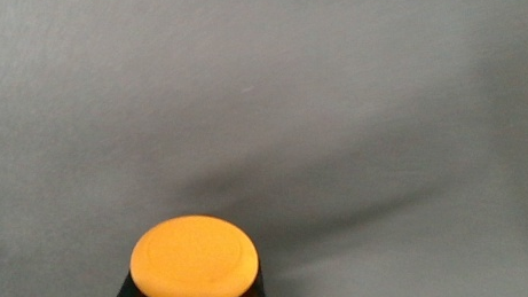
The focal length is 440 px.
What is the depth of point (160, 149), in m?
0.16
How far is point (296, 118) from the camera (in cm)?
15.7
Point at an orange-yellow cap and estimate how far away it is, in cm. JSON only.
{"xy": [194, 263], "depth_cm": 13.6}
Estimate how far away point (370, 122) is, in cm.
15.7
